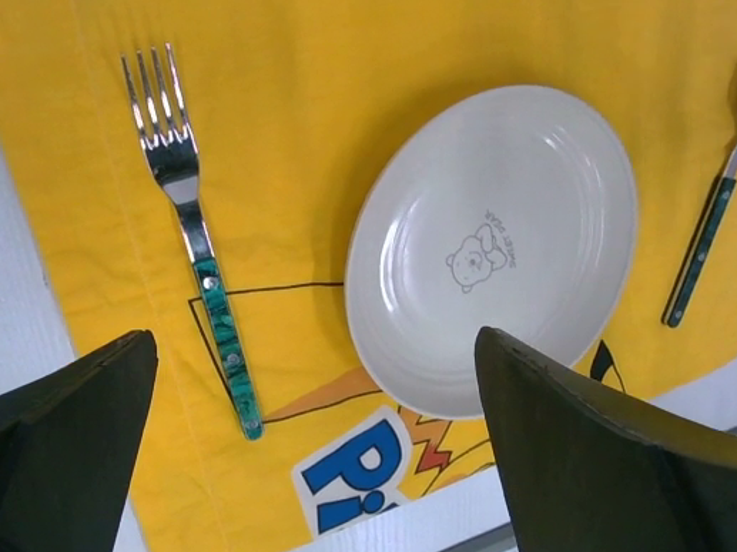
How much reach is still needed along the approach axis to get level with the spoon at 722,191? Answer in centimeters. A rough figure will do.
22 centimeters

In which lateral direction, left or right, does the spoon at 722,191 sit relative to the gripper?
right

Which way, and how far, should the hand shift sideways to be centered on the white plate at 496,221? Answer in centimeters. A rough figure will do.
11 centimeters right

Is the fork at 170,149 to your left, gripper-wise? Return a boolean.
true

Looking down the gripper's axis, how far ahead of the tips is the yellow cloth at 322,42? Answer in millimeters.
177 millimeters

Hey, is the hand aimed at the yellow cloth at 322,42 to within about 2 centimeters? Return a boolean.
true

